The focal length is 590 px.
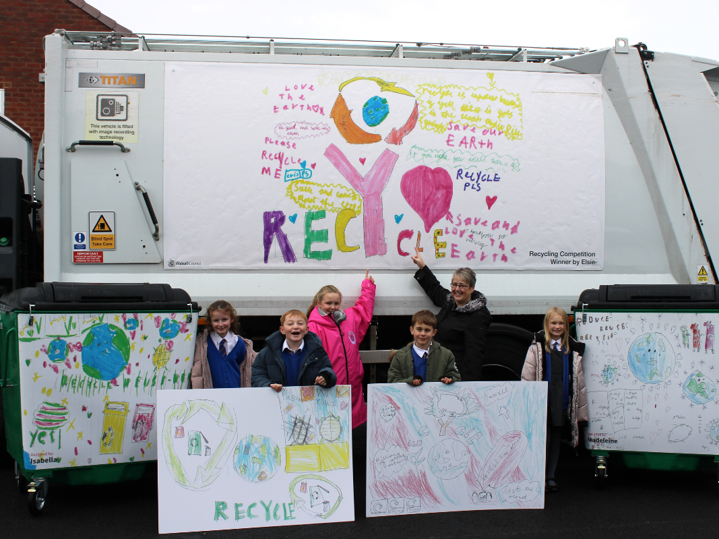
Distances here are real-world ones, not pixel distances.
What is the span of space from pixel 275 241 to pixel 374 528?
2.01 m

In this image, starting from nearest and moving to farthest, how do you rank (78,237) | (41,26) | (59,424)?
1. (59,424)
2. (78,237)
3. (41,26)

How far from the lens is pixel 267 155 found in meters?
4.18

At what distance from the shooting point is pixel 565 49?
182 inches

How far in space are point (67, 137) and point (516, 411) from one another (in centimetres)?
351

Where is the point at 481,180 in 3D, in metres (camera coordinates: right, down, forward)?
(0.91, -0.66, 4.35)

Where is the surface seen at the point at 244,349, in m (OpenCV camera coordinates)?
(-0.75, 0.52, 3.84)

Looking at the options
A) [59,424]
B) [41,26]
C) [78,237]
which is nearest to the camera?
[59,424]

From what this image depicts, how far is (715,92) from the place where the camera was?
4.71m

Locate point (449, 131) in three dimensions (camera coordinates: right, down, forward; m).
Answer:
(0.67, -1.03, 4.35)

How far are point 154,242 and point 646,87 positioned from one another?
3868 mm

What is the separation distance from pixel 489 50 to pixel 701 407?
3.02 meters

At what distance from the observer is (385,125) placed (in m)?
4.29

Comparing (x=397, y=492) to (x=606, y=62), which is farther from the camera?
(x=606, y=62)

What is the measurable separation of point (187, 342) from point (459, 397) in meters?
1.70

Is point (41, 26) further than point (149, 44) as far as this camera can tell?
Yes

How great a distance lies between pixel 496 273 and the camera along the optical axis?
4.39m

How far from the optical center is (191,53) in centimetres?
421

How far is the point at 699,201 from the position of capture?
4473 mm

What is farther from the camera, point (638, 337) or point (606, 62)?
point (606, 62)

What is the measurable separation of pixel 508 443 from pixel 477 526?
1.68 ft

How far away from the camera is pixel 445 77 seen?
173 inches

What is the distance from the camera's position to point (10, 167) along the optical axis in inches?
170
